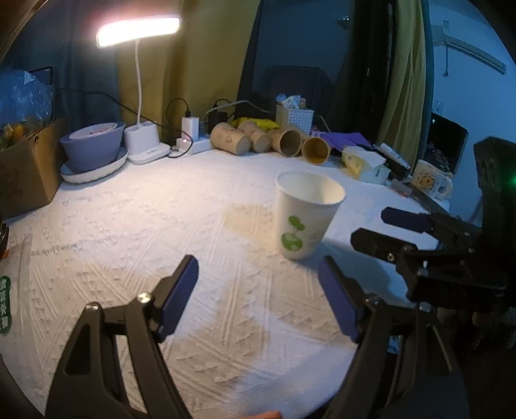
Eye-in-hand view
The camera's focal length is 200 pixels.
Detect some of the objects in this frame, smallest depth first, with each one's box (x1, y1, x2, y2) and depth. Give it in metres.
- white paper cup: [274, 172, 346, 259]; 0.163 m
- white charger: [182, 117, 199, 142]; 0.429 m
- cardboard tube: [211, 122, 251, 156]; 0.441 m
- white power strip: [169, 136, 213, 157]; 0.457 m
- cardboard tube: [238, 121, 272, 153]; 0.470 m
- cardboard tube: [302, 137, 331, 165]; 0.471 m
- cardboard tube: [268, 128, 302, 157]; 0.495 m
- white plastic basket: [276, 105, 314, 134]; 0.556 m

